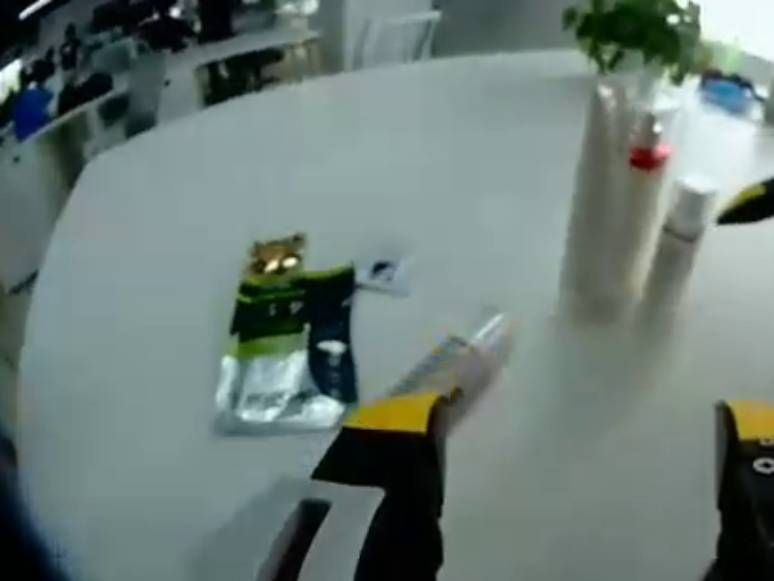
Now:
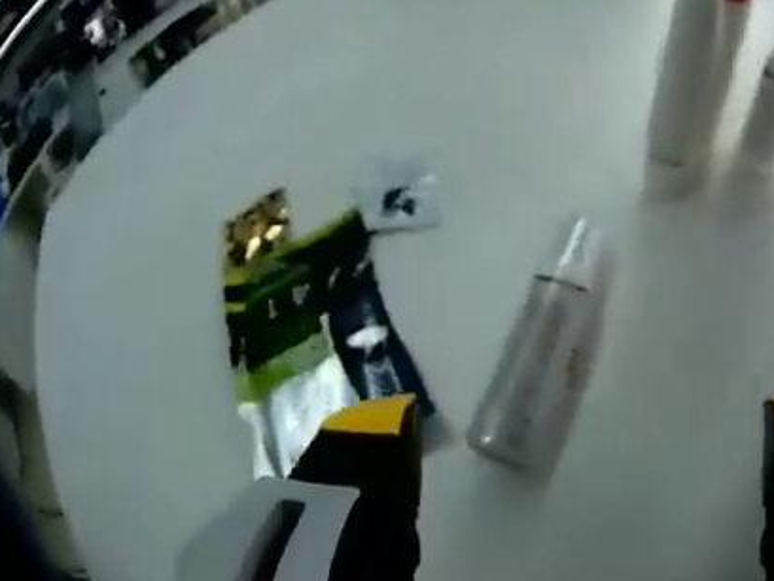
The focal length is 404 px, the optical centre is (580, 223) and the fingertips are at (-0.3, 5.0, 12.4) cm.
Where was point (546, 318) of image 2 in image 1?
[449, 368]
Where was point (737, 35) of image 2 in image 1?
[642, 195]
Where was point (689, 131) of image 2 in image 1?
[592, 269]
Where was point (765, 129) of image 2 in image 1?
[665, 274]
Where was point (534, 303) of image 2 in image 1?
[443, 354]
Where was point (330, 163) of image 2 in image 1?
[343, 229]
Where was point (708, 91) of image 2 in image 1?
[611, 239]
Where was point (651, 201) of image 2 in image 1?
[562, 319]
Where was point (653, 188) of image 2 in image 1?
[563, 308]
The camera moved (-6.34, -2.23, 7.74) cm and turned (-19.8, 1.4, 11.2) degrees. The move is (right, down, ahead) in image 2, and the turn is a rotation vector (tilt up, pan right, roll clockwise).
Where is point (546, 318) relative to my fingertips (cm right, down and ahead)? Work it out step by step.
Match in image 1: (449, 368)
Lens distortion: too large to triangulate
Depth by eye ≈ 16.8 cm
Right of the camera = (x - centre x) · depth / focal length = (546 - 580) · 16.8 / 404 = -1.4 cm
Down from the camera = (y - centre y) · depth / focal length = (318 - 223) · 16.8 / 404 = 4.0 cm
Offset = (right, down, depth) - fingertips = (-1.4, 4.0, 16.8) - (-0.3, 5.0, 12.4) = (-1.1, -1.0, 4.4) cm
Between the fingers? no
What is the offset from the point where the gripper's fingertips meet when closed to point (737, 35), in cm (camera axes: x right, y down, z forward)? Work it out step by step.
Match in image 1: (642, 195)
Lens distortion: too large to triangulate
Depth by eye ≈ 20.1 cm
Right of the camera ≈ 9.0 cm
Down from the camera ≈ -10.9 cm
Offset = (right, down, depth) - fingertips = (9.0, -10.9, 20.1) - (-0.3, 5.0, 12.4) = (9.3, -15.9, 7.7) cm
Between the fingers? no
